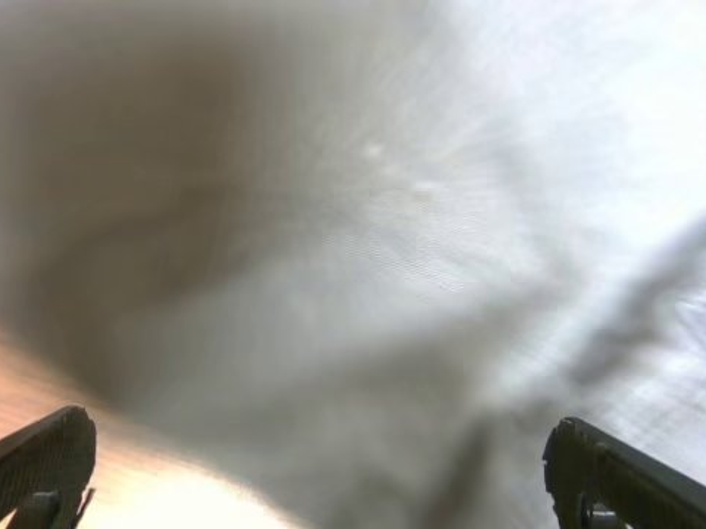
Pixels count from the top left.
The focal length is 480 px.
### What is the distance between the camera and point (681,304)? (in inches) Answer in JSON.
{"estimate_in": 8.0}

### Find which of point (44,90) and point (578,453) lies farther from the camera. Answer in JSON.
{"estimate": "point (44,90)"}

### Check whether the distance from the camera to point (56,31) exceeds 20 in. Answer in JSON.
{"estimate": false}

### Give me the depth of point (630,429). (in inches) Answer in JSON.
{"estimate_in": 8.2}

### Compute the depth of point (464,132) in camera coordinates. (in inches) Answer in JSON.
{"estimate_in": 7.6}

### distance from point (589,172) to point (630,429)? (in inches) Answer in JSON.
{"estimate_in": 4.3}

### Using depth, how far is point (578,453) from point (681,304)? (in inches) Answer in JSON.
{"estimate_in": 6.0}

